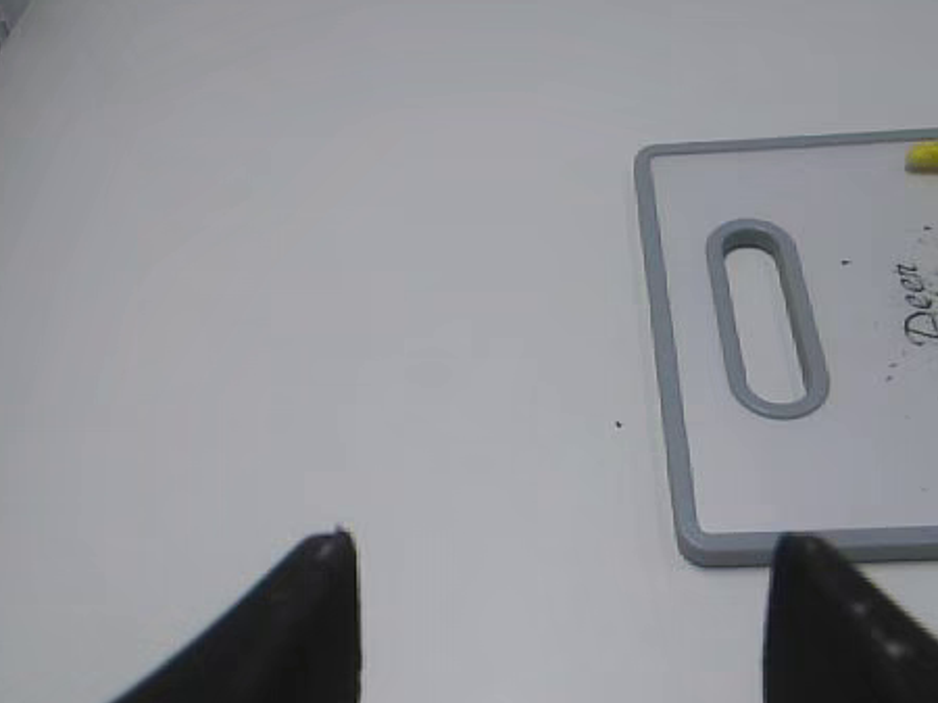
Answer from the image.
If the gripper's lateral error is its position minus the handle located at 743,234's, with leftward positive in the camera view, is that error negative or positive?
positive
To tow the cutting board located at 924,411 toward the nearer side edge of the picture, do you pull it left?
no
